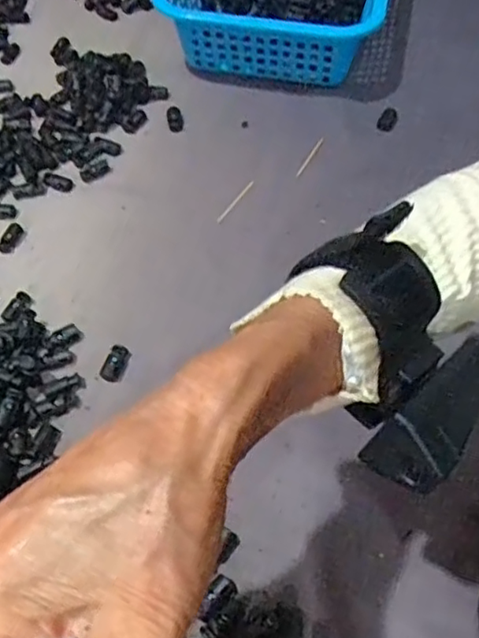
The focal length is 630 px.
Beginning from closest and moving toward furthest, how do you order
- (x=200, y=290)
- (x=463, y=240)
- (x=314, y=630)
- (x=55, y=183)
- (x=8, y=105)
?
(x=463, y=240)
(x=314, y=630)
(x=200, y=290)
(x=55, y=183)
(x=8, y=105)

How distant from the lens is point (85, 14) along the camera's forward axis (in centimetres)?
73.4

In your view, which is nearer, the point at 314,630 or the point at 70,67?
the point at 314,630

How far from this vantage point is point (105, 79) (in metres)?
0.638

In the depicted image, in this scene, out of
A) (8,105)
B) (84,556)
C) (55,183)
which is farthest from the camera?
(8,105)

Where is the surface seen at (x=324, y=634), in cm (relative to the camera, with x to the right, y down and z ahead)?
(4.9, 18.3, 35.9)

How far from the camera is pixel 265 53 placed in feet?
2.045

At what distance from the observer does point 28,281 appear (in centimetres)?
51.4

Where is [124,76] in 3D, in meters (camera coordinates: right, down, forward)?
(-0.119, -0.249, 0.649)

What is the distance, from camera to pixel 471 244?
0.265 m

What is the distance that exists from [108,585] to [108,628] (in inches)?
0.40

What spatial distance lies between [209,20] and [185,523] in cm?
55.3

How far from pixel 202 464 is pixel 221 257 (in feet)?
1.175

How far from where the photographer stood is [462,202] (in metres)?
0.271

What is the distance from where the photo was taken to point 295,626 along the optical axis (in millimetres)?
360

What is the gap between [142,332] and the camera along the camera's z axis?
47.6cm

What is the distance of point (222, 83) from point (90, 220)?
228mm

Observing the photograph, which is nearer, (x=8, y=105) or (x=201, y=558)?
(x=201, y=558)

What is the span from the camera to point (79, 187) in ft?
1.875

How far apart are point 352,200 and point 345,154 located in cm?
8.2

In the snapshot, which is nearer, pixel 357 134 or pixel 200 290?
pixel 200 290

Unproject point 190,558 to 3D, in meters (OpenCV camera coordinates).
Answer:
(-0.013, 0.063, 0.163)

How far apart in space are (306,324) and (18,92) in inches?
21.86
